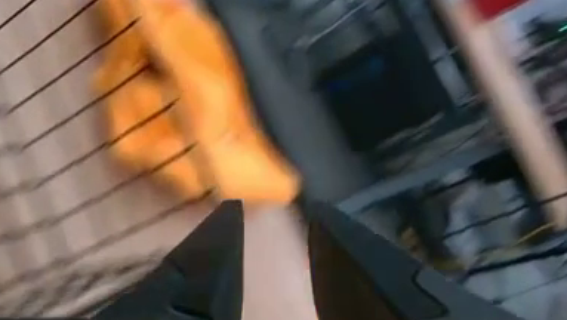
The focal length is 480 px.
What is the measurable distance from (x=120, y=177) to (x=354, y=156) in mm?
2419

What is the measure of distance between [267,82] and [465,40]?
35.42 inches

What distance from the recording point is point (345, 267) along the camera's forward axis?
84 mm

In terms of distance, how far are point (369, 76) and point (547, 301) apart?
233.9 cm

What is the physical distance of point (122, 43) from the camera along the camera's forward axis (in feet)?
1.280

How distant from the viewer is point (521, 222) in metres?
3.142

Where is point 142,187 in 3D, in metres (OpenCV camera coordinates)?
(-0.117, 0.023, 0.389)

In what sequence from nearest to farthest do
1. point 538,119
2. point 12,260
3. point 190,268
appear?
1. point 190,268
2. point 12,260
3. point 538,119

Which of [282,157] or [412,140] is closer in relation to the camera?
[282,157]

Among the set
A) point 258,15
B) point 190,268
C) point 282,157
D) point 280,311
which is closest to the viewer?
point 190,268

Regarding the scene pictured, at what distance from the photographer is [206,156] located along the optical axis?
387 millimetres

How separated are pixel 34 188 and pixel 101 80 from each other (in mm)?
112

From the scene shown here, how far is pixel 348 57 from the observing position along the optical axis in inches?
103.74

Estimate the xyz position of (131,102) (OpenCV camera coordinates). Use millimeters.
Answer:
(-123, -46, 375)

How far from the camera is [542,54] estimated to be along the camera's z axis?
2.604 m

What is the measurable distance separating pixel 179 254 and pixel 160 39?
1.188 ft

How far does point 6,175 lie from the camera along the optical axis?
11.91 inches

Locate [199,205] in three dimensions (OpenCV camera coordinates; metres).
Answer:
(-0.078, 0.041, 0.434)

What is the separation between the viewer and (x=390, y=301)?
0.067m

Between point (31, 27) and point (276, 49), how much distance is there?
85.95 inches

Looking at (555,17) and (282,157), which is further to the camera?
(555,17)

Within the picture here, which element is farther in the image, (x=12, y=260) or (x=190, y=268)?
(x=12, y=260)

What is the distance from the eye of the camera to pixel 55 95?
0.352 m
